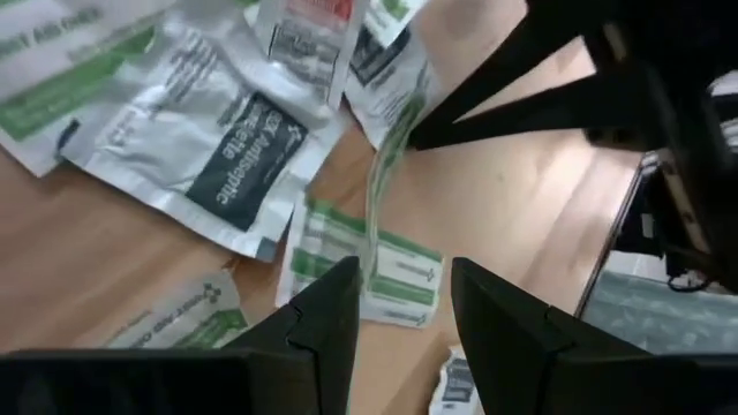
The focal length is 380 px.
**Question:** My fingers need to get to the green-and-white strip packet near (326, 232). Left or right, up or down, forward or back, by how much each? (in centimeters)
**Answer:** left by 2.5, then up by 0.7, then forward by 1.6

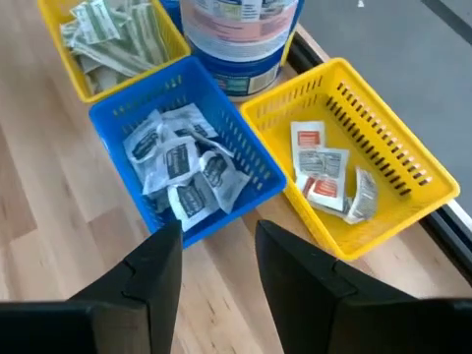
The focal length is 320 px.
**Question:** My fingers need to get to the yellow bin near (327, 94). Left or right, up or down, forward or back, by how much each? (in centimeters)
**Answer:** right by 12.6, then up by 2.1, then forward by 23.3

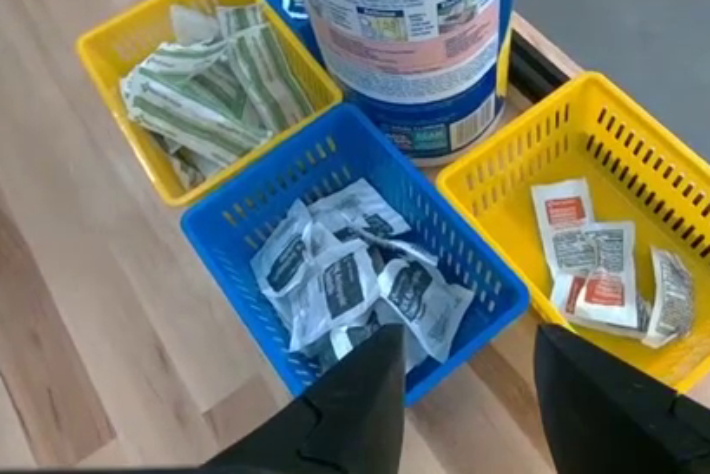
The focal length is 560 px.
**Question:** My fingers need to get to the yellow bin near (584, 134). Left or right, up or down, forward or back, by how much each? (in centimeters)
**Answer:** right by 8.6, then up by 0.1, then forward by 24.3

